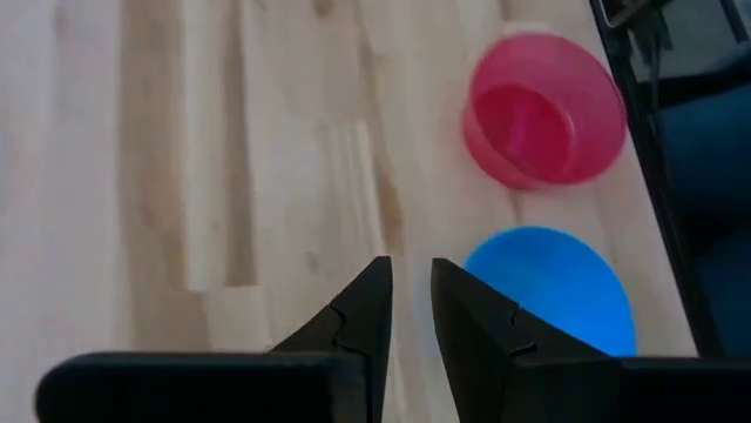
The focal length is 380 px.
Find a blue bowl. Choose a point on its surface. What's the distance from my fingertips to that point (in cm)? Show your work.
Where the fingertips would meet: at (413, 282), depth ≈ 11.0 cm
Blue bowl: at (552, 288), depth ≈ 27.6 cm
Ahead = object depth - fingertip depth = 27.6 - 11.0 = 16.6 cm
Right of the fingertips ≈ 11.6 cm
Down from the fingertips ≈ 3.4 cm
Total distance = √(ahead² + right² + down²) = √(16.6² + 11.6² + 3.4²) = 20.5 cm
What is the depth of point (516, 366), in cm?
5.6
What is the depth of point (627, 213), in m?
0.307
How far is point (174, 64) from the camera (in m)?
0.284
